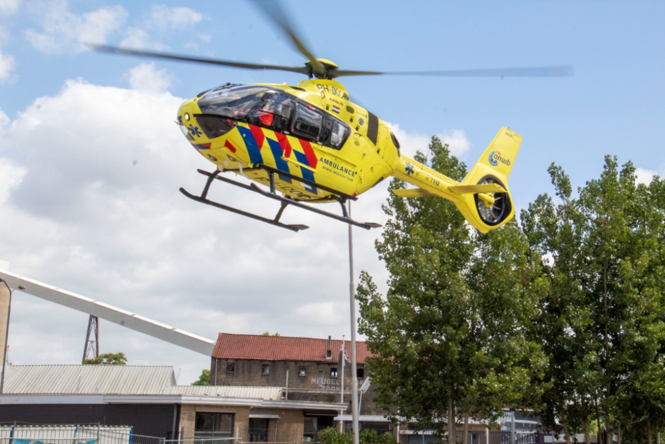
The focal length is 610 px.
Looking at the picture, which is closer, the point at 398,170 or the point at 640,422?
the point at 398,170

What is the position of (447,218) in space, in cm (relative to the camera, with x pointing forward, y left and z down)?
(2550, -483, -14)

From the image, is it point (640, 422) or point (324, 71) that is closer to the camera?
point (324, 71)

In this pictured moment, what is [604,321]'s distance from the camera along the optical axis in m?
26.3

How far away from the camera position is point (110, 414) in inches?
1078

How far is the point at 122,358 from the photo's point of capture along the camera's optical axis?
2810 inches

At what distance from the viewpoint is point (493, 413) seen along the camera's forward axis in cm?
2420

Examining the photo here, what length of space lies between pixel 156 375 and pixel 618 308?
76.9 feet

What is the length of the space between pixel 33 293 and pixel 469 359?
937 inches

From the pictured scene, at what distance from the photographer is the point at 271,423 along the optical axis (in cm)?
3416

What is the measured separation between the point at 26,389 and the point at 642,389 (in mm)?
29056

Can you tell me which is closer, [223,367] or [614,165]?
[614,165]

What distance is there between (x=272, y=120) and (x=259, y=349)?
116ft

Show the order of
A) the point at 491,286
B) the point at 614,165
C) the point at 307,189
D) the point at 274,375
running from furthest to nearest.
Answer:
1. the point at 274,375
2. the point at 614,165
3. the point at 491,286
4. the point at 307,189

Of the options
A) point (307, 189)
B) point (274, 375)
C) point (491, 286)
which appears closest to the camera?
point (307, 189)

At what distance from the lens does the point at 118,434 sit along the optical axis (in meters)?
19.3

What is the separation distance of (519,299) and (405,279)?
4467 millimetres

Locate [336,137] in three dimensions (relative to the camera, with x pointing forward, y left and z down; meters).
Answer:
(13.49, -0.08, -1.87)

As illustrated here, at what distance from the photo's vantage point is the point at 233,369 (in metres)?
44.7

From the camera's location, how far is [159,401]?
2611 cm

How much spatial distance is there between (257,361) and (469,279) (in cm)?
2378

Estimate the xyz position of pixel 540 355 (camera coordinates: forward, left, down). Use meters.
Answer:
(24.27, -8.30, 5.29)

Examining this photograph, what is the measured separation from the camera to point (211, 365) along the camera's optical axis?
45.0 m
